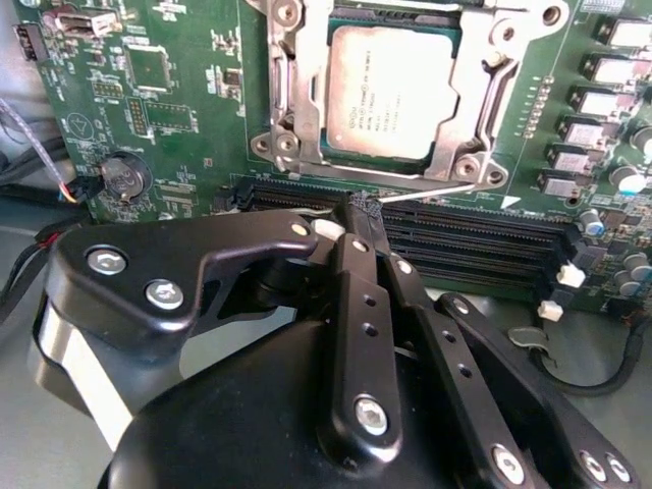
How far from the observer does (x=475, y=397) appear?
7.6 cm

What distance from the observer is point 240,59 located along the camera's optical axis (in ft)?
0.483

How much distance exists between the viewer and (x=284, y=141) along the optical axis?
6.18 inches

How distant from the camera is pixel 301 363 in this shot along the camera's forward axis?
7.7cm

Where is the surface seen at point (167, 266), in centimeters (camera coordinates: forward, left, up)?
(7.9, 3.1, -0.5)

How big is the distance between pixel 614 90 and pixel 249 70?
0.409 ft

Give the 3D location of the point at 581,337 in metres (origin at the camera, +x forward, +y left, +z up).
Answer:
(0.180, -0.115, -0.043)

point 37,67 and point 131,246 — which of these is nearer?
point 131,246

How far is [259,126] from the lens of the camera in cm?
16.2

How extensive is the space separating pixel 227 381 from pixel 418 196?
12.1 centimetres

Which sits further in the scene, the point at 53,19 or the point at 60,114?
the point at 60,114

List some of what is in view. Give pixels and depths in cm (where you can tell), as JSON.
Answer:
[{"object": "thin silver locking lever", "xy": [438, 189]}, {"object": "cpu cover", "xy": [296, 97], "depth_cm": 14.4}, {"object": "coin battery", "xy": [125, 178], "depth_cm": 18.3}]

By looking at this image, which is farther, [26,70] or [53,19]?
[26,70]

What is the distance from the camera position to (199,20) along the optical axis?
142 mm

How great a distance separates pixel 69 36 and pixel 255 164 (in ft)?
0.278

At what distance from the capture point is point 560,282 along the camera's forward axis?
158 mm

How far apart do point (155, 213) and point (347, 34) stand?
129mm

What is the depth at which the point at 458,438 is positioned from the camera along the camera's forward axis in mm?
68
